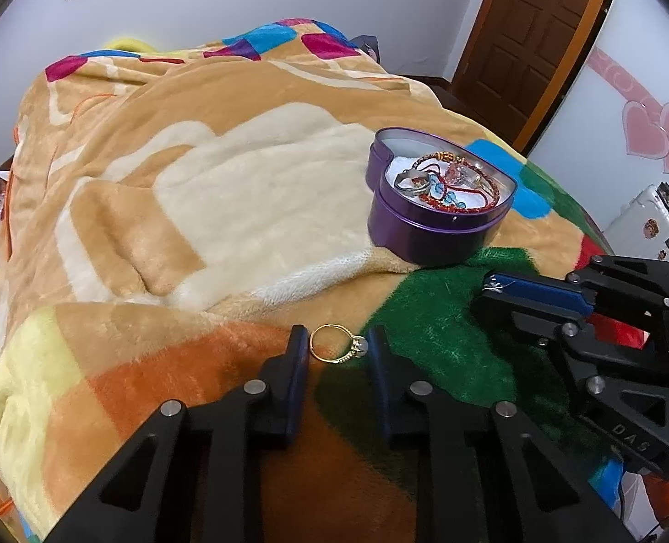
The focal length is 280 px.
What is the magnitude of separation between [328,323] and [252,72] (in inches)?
9.56

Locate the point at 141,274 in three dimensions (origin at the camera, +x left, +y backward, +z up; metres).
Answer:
(0.103, -0.125, -0.002)

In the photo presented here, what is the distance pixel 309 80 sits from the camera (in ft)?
0.754

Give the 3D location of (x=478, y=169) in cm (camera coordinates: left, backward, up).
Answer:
(-10.0, -16.8, 7.1)

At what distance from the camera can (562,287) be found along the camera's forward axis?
3.93 inches

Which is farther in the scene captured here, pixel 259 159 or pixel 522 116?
pixel 522 116

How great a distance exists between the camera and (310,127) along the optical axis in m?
0.208

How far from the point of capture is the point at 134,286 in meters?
0.113

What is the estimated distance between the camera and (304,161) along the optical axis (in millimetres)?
189

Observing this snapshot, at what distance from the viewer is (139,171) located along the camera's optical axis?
0.159 m

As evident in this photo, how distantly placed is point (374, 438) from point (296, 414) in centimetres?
3.5

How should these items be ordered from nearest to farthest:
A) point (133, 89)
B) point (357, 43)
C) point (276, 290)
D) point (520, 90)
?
1. point (276, 290)
2. point (133, 89)
3. point (357, 43)
4. point (520, 90)

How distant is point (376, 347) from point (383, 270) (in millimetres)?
47

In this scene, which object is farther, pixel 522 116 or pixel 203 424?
pixel 522 116

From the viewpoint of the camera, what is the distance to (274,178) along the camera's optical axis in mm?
175

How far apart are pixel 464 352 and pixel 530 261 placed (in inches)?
3.20

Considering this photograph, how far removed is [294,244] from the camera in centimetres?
14.8

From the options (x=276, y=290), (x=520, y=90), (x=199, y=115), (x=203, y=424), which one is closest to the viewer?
(x=203, y=424)

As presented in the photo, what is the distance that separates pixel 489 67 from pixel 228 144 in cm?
204.9

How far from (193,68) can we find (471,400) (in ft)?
1.131

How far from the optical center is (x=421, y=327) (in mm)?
128

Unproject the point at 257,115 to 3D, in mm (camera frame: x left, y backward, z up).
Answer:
(63, -195, 125)

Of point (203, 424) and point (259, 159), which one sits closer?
point (203, 424)
